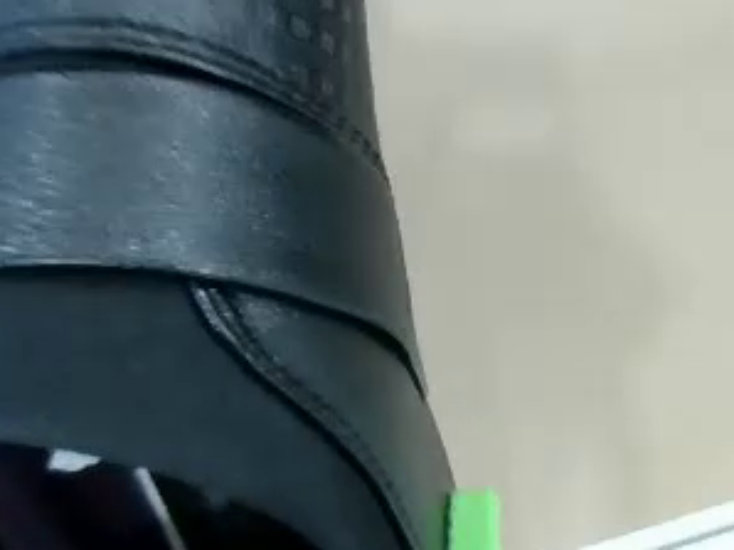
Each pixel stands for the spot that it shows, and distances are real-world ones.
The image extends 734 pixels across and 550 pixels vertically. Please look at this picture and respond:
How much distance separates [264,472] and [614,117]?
0.226 meters

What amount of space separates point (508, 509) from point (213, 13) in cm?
24.9

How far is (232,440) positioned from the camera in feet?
0.286

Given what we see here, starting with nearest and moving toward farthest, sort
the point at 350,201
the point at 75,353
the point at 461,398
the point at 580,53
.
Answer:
1. the point at 75,353
2. the point at 350,201
3. the point at 580,53
4. the point at 461,398

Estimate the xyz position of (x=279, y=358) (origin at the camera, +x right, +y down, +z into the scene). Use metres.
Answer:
(-0.009, 0.009, 0.091)

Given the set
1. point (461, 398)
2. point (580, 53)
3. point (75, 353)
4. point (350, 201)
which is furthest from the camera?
point (461, 398)

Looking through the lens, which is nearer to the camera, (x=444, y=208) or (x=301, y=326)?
(x=301, y=326)

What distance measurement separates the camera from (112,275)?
86 millimetres

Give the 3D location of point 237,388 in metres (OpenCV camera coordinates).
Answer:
(-0.013, 0.011, 0.089)

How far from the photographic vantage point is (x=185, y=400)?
86mm

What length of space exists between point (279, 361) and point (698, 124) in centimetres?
23.4

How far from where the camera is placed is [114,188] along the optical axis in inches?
3.44

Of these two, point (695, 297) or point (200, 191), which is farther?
point (695, 297)

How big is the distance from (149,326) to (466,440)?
229mm

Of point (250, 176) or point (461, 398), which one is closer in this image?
point (250, 176)

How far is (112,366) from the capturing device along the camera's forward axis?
0.084 metres

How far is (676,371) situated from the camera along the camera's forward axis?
29.9 cm

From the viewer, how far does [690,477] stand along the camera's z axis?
307mm

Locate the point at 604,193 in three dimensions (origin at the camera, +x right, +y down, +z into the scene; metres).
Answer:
(0.078, -0.027, 0.287)

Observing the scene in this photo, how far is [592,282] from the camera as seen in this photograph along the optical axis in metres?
0.293

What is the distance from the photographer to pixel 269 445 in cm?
8.9
